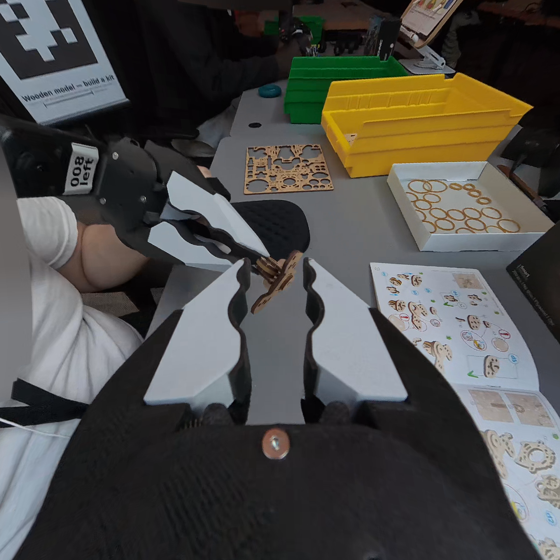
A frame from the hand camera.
Distance of the spot at pixel [323, 123] from the lens? Reply in plain English. Roughly 526 mm from the viewpoint.
Give me the range from the camera to the spot at pixel [376, 21]. Reply in plain English. Estimated at 865 mm.
Length of the straight line joining the spot at pixel [527, 331] and the spot at pixel [323, 123]? Reply in plain English. 518 mm or so.
What's the z-distance of the spot at pixel [527, 331] from the camera? Reply in plain English. 265 mm, roughly.
